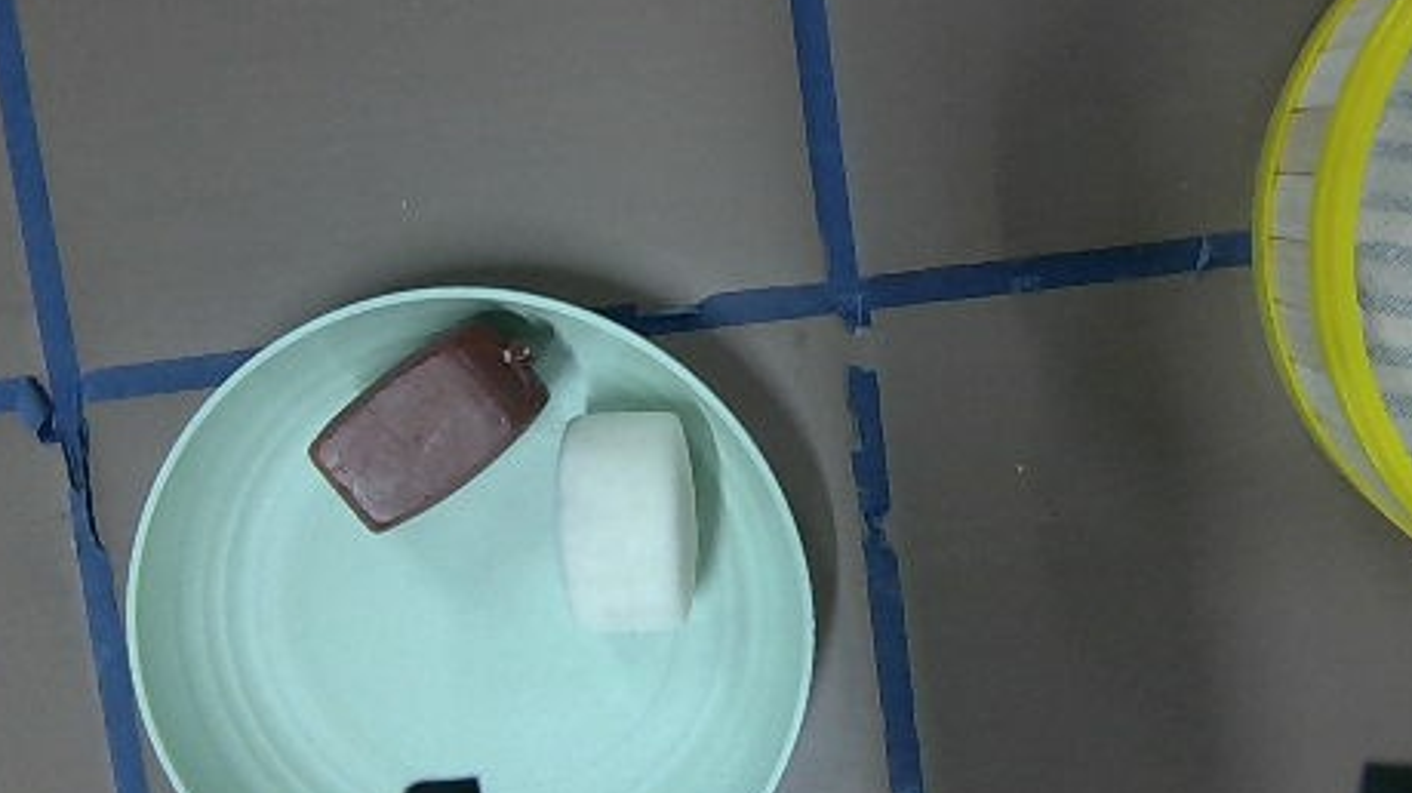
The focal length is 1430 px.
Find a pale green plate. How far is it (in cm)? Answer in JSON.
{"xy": [324, 665], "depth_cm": 44.0}
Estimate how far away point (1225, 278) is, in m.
0.425
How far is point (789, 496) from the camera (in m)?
0.436
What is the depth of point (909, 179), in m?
0.426
